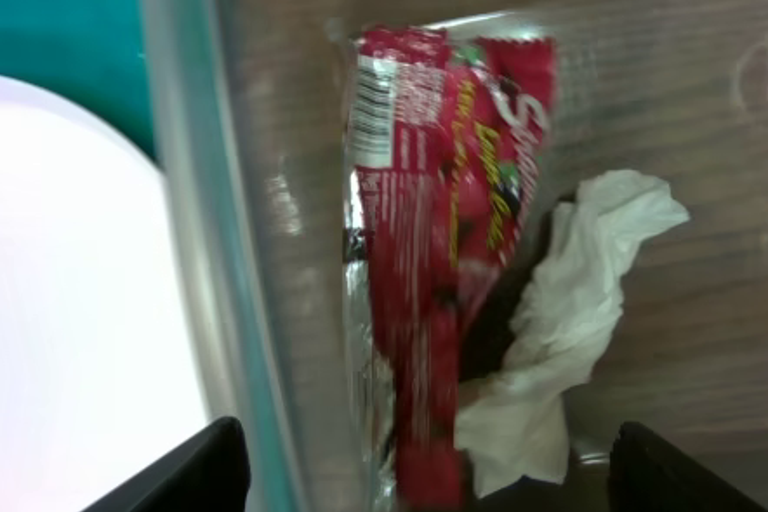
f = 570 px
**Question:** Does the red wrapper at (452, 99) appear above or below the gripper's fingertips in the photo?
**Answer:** above

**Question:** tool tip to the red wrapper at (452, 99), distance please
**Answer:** 4 in

